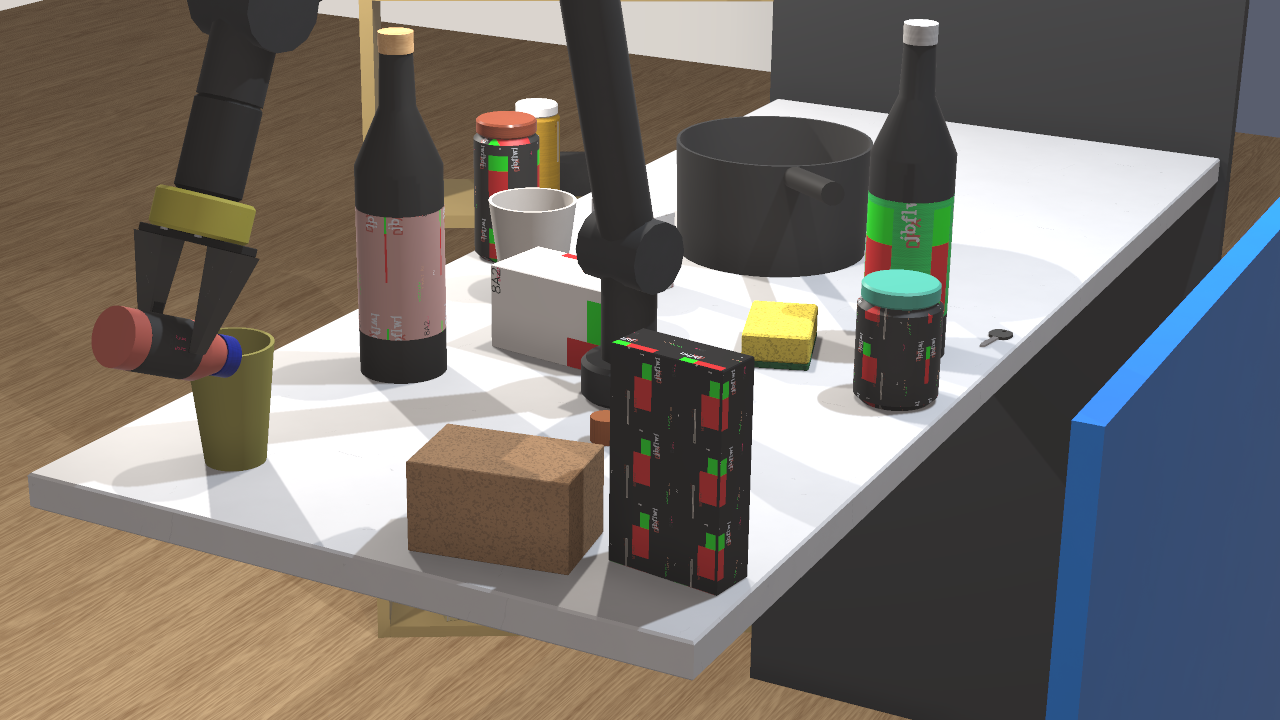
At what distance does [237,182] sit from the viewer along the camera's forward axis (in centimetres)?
152.7

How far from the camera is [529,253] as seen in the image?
2.030 meters

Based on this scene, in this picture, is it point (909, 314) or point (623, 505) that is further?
point (909, 314)

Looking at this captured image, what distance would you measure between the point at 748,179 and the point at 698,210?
0.072 m

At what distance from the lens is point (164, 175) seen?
18.543ft

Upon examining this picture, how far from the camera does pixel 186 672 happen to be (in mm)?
3217

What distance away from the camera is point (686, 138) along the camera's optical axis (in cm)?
231.3

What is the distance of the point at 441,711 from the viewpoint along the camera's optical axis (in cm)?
312.1

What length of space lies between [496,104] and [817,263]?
4.250m

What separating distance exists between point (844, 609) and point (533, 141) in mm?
1126

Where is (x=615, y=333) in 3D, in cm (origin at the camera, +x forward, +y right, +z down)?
(187.7, -2.1, -2.2)

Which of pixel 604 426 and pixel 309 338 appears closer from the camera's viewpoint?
pixel 604 426

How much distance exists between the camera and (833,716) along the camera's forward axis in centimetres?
312.3

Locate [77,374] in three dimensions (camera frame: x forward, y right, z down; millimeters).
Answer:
(4330, -1090, 28)

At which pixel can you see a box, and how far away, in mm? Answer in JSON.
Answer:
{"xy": [505, 498], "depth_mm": 1581}

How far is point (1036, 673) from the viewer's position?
300.2 centimetres

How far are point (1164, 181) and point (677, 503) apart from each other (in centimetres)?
120.9

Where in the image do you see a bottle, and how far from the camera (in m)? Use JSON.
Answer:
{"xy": [400, 230], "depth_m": 1.887}

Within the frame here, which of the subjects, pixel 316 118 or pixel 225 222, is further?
pixel 316 118
